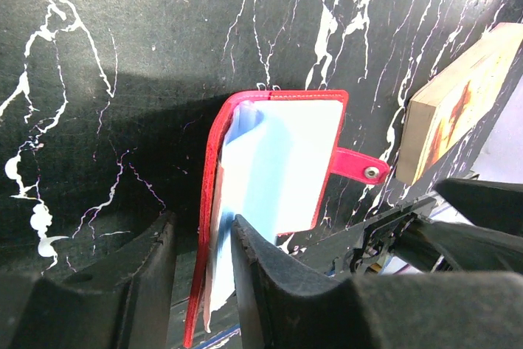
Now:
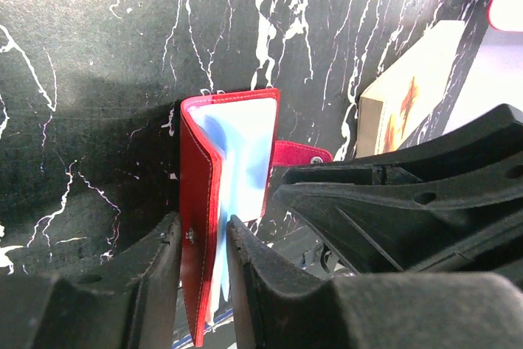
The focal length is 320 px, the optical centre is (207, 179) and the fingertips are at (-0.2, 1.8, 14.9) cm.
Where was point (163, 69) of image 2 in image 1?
[223, 59]
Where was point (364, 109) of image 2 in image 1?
[413, 114]
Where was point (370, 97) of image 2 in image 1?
[421, 101]
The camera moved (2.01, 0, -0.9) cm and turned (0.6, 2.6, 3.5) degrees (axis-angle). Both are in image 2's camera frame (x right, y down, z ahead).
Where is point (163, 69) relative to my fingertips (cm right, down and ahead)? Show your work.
Match in image 1: (223, 59)
Lens distortion: small
Without the rotation = (223, 59) rotated by (-0.6, -2.6, -3.5) degrees = (201, 63)
Shift in x = 201 - 163 = 38 px
Pixels from centre = 201 - 207 = -6 px
Depth = (focal length * move right - pixels from centre * move ahead) / shift = (320 * 2.01 - (-6) * (-0.9)) / 38 = (643.2 - 5.4) / 38 = 637.8 / 38 = 16.8 cm
Right of the camera = (x - centre x) * depth / focal length = (163 - 207) * 16.8 / 320 = -2.3 cm
Down from the camera = (y - centre y) * depth / focal length = (69 - 179) * 16.8 / 320 = -5.8 cm
Offset = (right, down, depth) - fingertips = (-2.3, -5.8, 16.8) - (-0.2, 1.8, 14.9) = (-2.1, -7.6, 1.9) cm
If I closed now, would that point be between the fingertips? no
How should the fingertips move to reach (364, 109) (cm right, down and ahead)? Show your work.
Match in image 1: (413, 114)
Lens distortion: small
Without the rotation = (413, 114) rotated by (-0.6, -2.6, -3.5) degrees = (389, 108)
Shift in x = 389 - 364 = 25 px
Pixels from centre = 389 - 207 = 182 px
Depth = (focal length * move right - pixels from centre * move ahead) / shift = (320 * 2.01 - 182 * (-0.9)) / 25 = (643.2 - (-163.8)) / 25 = 807 / 25 = 32.3 cm
Right of the camera: about 16.0 cm
Down from the camera: about -7.1 cm
Offset = (right, down, depth) - fingertips = (16.0, -7.1, 32.3) - (-0.2, 1.8, 14.9) = (16.2, -8.9, 17.4) cm
If I closed now, would that point be between the fingertips? no
